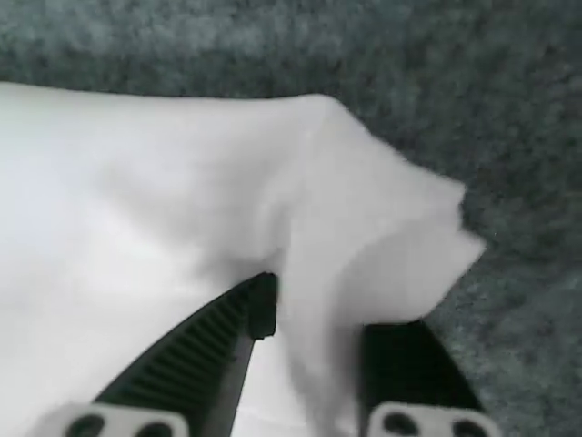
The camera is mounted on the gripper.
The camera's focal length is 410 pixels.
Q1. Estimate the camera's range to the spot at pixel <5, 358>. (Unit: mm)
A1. 134

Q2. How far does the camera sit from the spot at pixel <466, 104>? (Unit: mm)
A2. 100

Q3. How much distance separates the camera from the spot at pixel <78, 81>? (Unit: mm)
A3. 100

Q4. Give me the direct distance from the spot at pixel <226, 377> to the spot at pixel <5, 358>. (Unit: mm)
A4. 92

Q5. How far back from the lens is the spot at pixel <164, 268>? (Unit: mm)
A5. 118

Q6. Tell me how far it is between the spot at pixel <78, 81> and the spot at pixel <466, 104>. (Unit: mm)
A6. 94

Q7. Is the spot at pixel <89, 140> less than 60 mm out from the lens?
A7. No

